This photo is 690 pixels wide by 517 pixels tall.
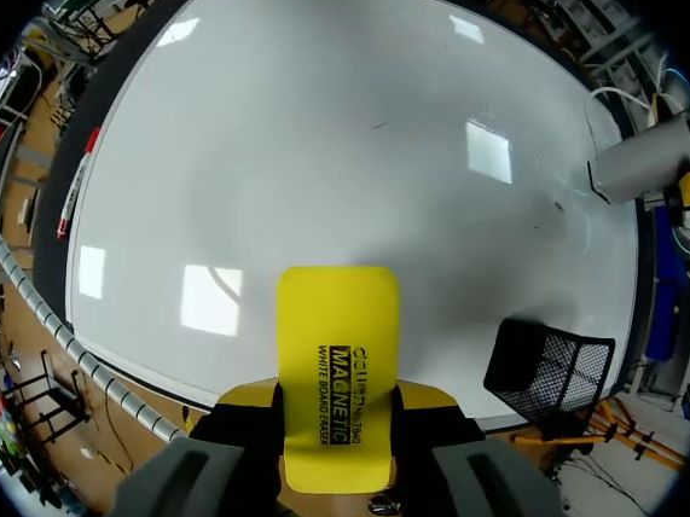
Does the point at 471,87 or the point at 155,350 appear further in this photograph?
the point at 471,87

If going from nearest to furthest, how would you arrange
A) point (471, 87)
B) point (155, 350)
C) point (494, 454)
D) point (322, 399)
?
point (494, 454), point (322, 399), point (155, 350), point (471, 87)

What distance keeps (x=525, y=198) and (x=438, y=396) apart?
0.22 meters

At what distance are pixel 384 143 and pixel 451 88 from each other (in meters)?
0.11

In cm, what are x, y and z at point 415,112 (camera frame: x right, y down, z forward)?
(6.5, -13.6, 20.3)

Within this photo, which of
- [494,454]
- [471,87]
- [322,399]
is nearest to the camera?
[494,454]

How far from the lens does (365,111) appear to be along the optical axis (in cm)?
19.9

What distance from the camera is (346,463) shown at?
0.09 m

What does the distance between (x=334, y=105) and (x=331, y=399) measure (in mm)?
220

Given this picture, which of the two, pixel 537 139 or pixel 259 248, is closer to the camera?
pixel 259 248

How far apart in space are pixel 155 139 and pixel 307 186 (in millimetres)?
175

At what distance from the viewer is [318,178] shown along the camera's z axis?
0.636 ft

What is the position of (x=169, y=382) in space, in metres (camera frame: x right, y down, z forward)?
(-0.165, 0.114, 0.177)

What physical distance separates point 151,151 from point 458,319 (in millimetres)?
330

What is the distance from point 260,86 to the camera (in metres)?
0.19

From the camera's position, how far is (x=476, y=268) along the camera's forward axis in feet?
0.66

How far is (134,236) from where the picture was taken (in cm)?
18.0

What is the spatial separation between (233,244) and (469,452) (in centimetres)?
19.6

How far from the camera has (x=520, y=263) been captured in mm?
204

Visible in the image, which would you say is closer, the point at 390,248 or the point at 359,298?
the point at 359,298

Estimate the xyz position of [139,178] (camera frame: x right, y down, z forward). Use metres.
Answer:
(-0.201, -0.083, 0.182)

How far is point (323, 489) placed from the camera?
83 millimetres

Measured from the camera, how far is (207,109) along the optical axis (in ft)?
0.62
